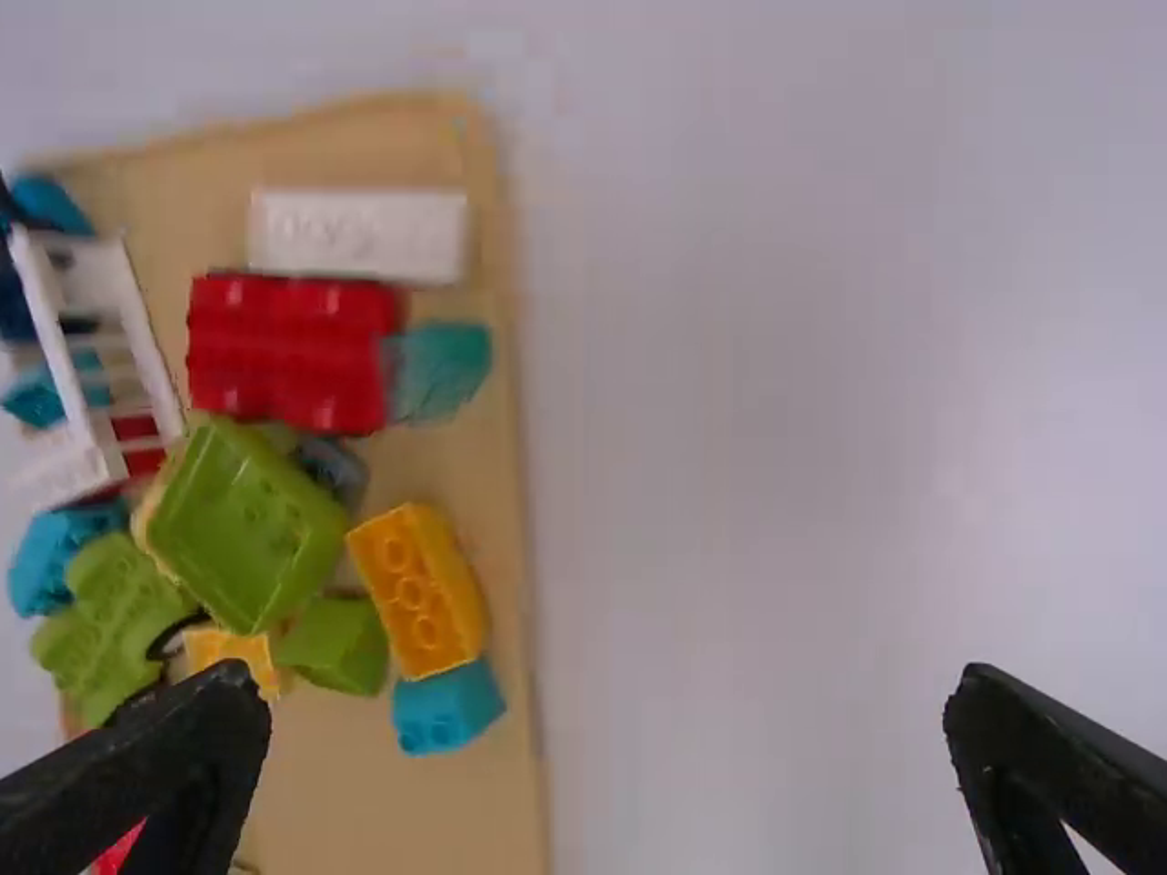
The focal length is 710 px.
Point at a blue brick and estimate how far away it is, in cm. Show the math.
Position in the image: (447, 710)
Endpoints: (392, 724), (502, 695)
Size in the image = √((502 − 392)² + (724 − 695)²) = 114 px
Real size ≈ 4.3 cm
Depth = focal length × real size / size in the image = 710 × 4.3 / 114 = 26.8 cm
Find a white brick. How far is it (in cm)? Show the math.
Position in the image: (358, 236)
Endpoints: (354, 277), (361, 188)
Size in the image = √((361 − 354)² + (277 − 188)²) = 89 px
Real size ≈ 3.3 cm
Depth = focal length × real size / size in the image = 710 × 3.3 / 89 = 26.3 cm
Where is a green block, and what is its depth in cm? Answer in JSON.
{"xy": [241, 522], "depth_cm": 28.4}
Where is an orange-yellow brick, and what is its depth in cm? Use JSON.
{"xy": [420, 589], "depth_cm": 27.0}
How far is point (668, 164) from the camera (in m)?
0.246
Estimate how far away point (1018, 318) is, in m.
0.218
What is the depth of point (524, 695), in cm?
28.8
